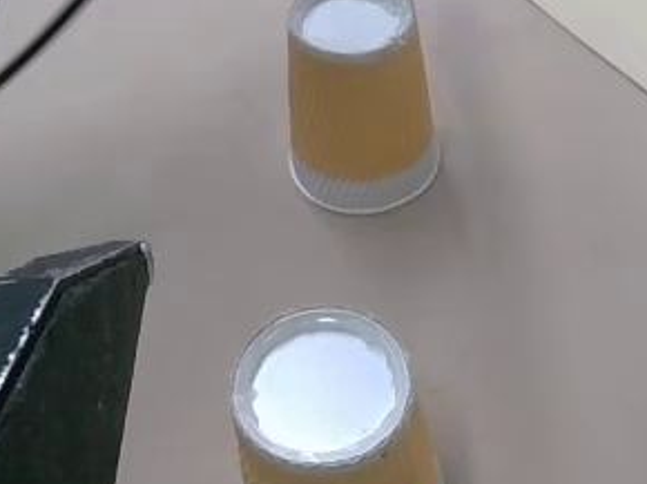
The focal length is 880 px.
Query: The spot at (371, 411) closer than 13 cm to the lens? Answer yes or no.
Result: no
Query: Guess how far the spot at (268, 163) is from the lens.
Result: 42.0 cm
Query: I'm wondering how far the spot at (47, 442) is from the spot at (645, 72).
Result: 42.6 cm
